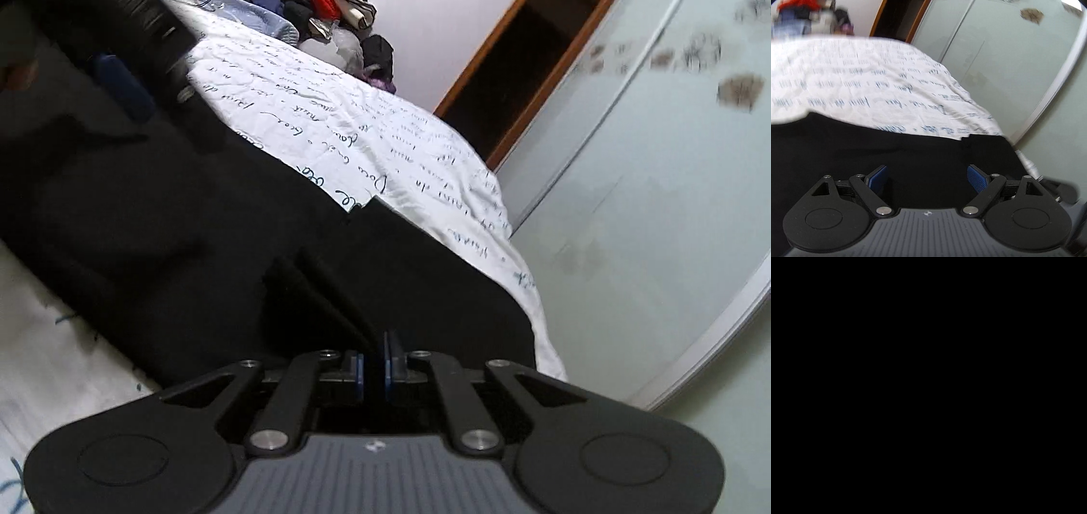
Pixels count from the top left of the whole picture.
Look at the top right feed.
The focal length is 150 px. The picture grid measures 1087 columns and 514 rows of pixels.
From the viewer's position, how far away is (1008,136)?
0.58 meters

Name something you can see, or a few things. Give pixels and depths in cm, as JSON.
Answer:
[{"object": "bed", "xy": [854, 83], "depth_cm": 27.3}]

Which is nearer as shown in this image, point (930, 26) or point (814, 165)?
point (814, 165)

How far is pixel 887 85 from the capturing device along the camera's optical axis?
1.016 feet

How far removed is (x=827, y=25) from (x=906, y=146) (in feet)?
7.36

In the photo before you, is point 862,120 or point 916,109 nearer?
point 862,120

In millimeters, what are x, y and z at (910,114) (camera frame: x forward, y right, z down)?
(271, -33, -32)

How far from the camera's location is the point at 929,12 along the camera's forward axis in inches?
45.77

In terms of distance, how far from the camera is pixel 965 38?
0.78 m

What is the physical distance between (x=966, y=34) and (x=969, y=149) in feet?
2.84

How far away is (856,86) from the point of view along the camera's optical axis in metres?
0.27

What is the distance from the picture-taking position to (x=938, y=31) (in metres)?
1.03

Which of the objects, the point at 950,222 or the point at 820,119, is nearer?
the point at 950,222

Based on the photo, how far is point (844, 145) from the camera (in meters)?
0.16

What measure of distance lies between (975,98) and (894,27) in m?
3.09

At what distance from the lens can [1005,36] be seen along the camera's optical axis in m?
0.55

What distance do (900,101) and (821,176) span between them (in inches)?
8.04

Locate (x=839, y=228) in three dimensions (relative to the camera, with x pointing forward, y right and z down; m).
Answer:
(0.043, -0.036, 0.039)
